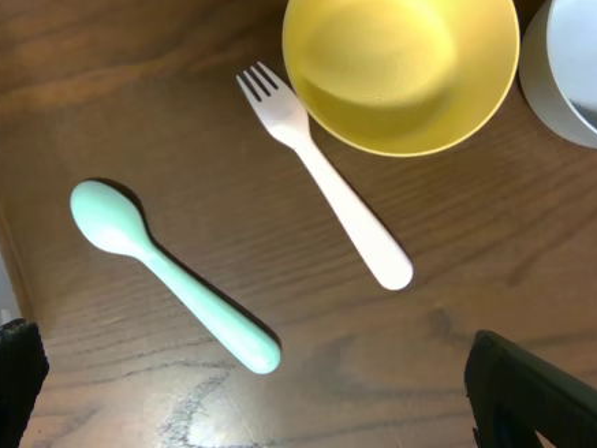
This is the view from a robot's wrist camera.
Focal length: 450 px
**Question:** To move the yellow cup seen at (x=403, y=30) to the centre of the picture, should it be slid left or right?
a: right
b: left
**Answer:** b

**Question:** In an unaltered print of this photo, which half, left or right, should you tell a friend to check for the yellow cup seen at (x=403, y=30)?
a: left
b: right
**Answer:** b

